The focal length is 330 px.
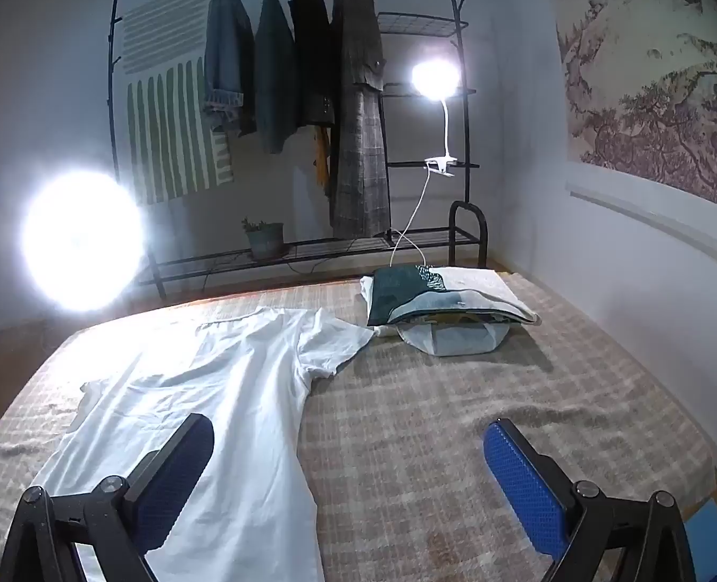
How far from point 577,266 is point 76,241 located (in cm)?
160.0

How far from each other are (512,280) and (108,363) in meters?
0.860

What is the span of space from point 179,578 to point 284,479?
0.136 m

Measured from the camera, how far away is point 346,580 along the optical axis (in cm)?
16.7

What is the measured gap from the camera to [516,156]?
1390mm

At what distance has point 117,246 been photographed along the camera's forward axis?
62.4 centimetres

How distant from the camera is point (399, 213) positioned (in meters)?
1.680

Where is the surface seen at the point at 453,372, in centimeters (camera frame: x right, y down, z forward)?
(12.6, 10.6, 40.8)

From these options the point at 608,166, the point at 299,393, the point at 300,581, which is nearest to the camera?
the point at 300,581

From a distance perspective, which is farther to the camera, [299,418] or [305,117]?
[305,117]

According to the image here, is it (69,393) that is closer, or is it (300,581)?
(300,581)

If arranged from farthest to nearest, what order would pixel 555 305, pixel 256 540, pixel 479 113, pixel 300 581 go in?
pixel 479 113 → pixel 555 305 → pixel 256 540 → pixel 300 581

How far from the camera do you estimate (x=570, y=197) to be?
3.473 ft

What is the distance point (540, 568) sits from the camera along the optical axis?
150mm

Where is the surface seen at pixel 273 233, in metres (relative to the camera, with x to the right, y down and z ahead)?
(-0.319, -0.221, 1.199)

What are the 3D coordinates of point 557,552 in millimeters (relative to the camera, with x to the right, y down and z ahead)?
(48, 59, 47)

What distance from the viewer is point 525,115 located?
1220 millimetres

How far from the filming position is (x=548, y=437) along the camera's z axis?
0.287 m

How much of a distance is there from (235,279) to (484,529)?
1.555 meters

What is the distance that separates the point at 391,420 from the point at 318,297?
352mm

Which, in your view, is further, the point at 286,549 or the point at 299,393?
the point at 299,393

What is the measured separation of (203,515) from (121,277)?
69.8 centimetres

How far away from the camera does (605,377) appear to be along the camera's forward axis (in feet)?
1.207
